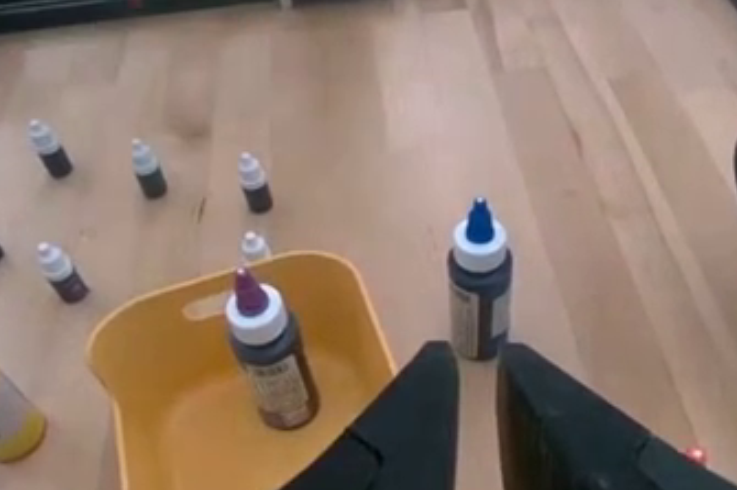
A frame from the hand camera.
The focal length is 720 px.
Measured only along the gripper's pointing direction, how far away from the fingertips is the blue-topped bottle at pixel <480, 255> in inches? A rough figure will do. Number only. 10
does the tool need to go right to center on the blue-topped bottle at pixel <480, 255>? Yes
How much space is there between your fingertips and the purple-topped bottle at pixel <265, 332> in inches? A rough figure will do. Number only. 10
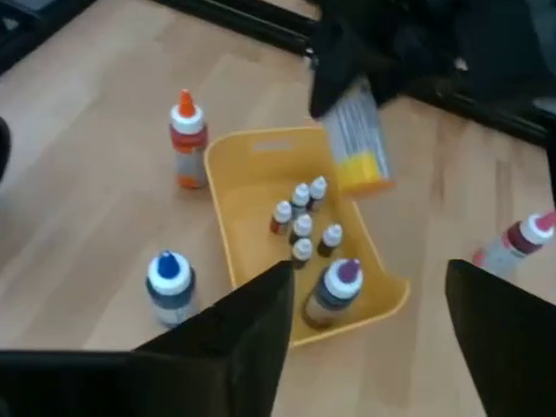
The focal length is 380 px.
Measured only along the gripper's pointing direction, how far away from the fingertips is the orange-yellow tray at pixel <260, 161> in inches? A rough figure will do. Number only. 12
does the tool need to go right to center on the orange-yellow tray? No
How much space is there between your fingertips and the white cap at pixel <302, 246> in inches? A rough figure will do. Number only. 10
